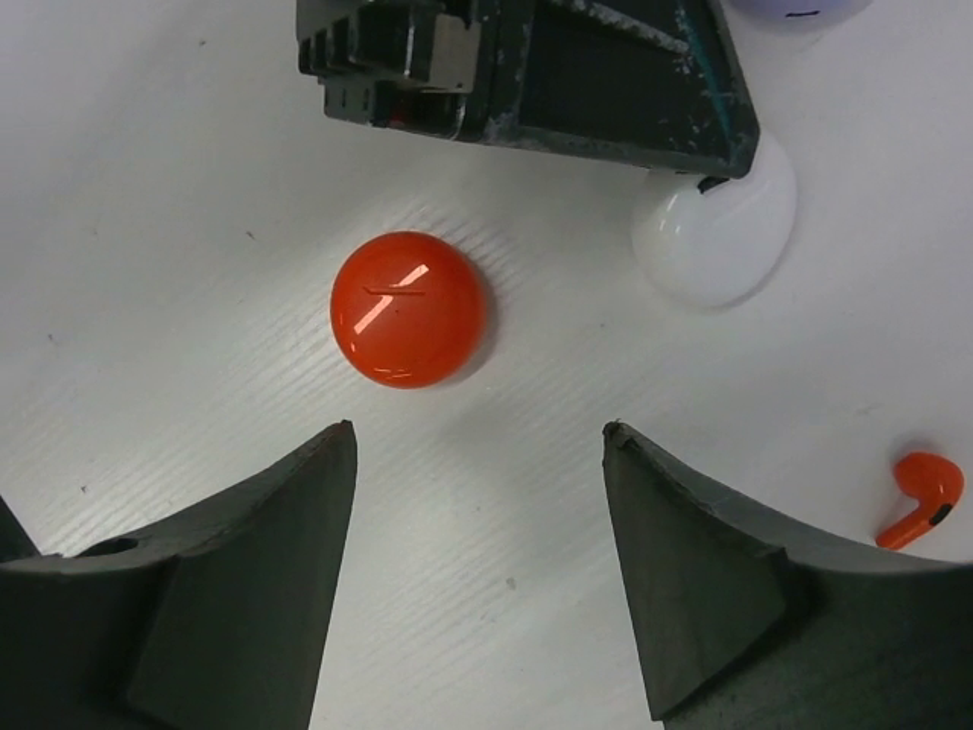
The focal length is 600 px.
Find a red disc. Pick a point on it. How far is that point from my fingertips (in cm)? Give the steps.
Where the fingertips would meet: at (479, 434), depth ~ 14.9 cm
Red disc: at (406, 295), depth ~ 17.9 cm
Forward = object depth - fingertip depth = 17.9 - 14.9 = 3.0 cm
Right of the fingertips ~ -2.2 cm
Down from the fingertips ~ -3.8 cm
Distance = sqrt(forward**2 + right**2 + down**2) = sqrt(3.0**2 + (-2.2)**2 + (-3.8)**2) = 5.3 cm
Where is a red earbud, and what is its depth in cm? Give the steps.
Location: (928, 478)
Opposite edges: (913, 539), (934, 455)
Span in the image = sqrt((934 - 913)**2 + (539 - 455)**2) = 87 px
True span ~ 2.5 cm
Distance from the camera = focal length * true span / span in the image = 600 * 2.5 / 87 = 17.2 cm
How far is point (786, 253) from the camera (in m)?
0.179
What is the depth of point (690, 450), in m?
0.188
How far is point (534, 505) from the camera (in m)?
0.197
